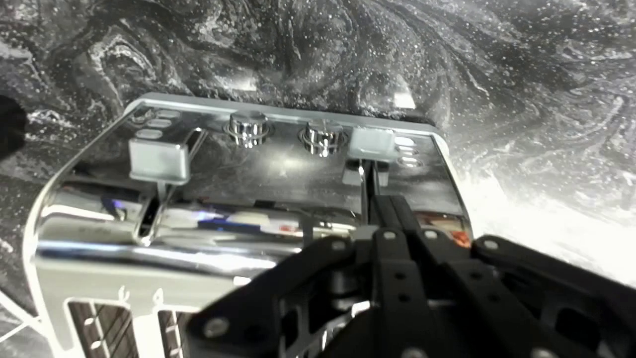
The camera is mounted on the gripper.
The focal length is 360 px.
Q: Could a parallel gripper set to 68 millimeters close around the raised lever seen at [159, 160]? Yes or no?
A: yes
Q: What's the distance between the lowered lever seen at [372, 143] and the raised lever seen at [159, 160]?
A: 148 millimeters
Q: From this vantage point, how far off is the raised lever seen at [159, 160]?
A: 194 millimeters
